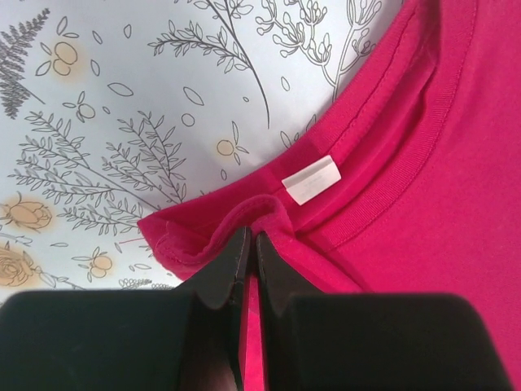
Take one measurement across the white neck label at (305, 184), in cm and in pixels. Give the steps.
Actual size ≈ 2.5 cm
Opposite edges: (289, 194), (337, 167)
Size in pixels = √((337 - 289)² + (194 - 167)²) = 55 px
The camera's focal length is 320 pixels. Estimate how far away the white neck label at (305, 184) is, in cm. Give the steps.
Distance = focal length × actual size / size in pixels = 320 × 2.5 / 55 = 14.5 cm
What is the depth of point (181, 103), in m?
0.147
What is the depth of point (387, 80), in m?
0.149
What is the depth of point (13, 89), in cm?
13.5
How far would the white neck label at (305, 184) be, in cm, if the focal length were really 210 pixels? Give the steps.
Distance = focal length × actual size / size in pixels = 210 × 2.5 / 55 = 9.5 cm
